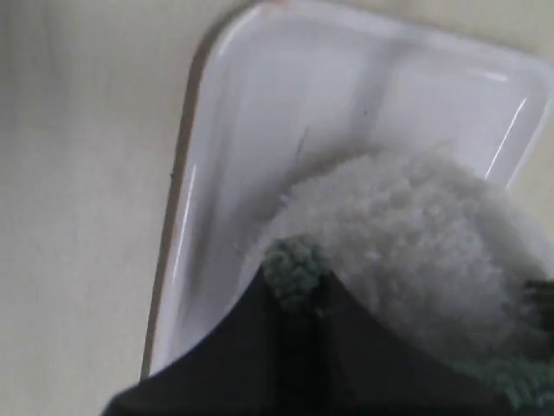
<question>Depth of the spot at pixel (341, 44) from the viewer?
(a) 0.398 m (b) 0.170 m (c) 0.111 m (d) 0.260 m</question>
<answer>b</answer>
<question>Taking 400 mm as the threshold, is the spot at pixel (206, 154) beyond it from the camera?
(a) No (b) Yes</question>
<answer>a</answer>
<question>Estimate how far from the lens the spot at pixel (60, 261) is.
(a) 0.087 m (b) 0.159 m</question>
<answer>b</answer>
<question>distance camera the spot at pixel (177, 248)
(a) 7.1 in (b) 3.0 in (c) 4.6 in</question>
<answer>a</answer>
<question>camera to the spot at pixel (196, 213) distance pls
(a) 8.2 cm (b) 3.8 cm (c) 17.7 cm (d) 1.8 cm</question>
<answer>c</answer>
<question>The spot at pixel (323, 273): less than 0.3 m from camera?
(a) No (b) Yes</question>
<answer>b</answer>
